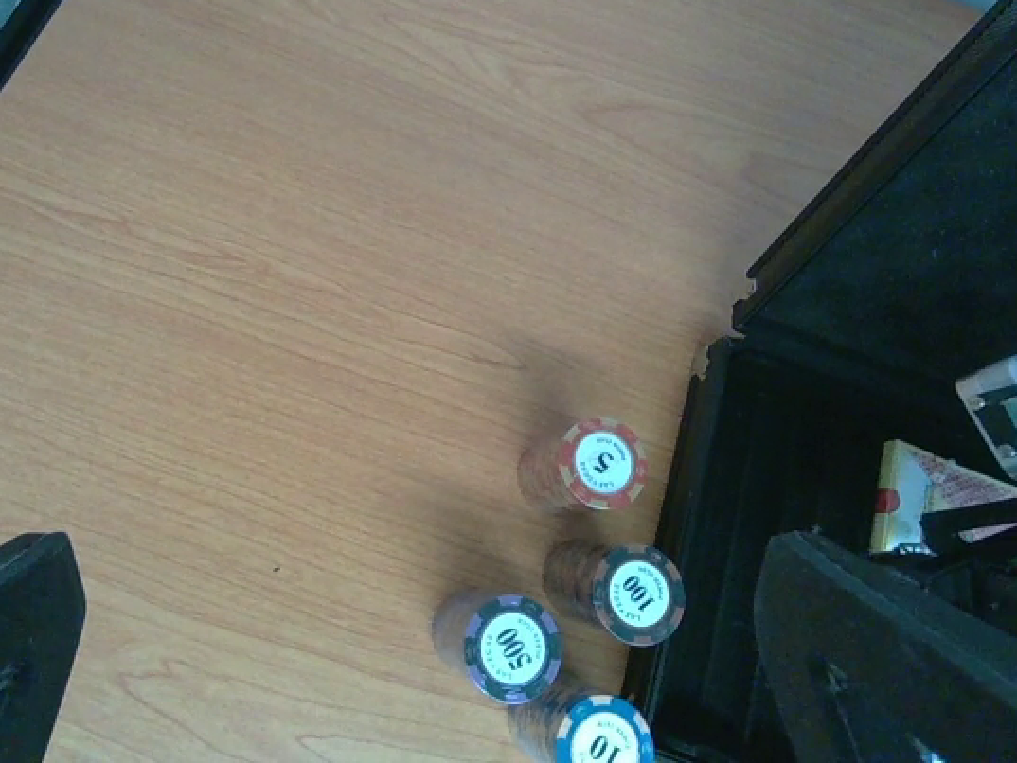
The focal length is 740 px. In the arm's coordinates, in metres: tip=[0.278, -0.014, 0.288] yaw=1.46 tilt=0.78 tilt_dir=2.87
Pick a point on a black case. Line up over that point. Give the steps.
Black case: pixel (889, 290)
Where the gripper would land: (331, 571)
Error right in the image ~ 0.251 m
Error up in the image ~ 0.123 m
Image right, in the arm's axes = (cos(yaw), sin(yaw)) = (cos(1.46), sin(1.46)) = (0.111, 0.994)
Image up, in the arm's axes = (-sin(yaw), cos(yaw)) = (-0.994, 0.111)
Move = error right * image right + error up * image up = 0.251 * (0.111, 0.994) + 0.123 * (-0.994, 0.111) = (-0.094, 0.263) m
New position = tip + move = (0.278, -0.014) + (-0.094, 0.263) = (0.184, 0.249) m
Length of the move = sqrt((-0.094)**2 + 0.263**2) = 0.279 m
Lined up before moving (within 0.02 m)? 0.279 >= 0.02, so no
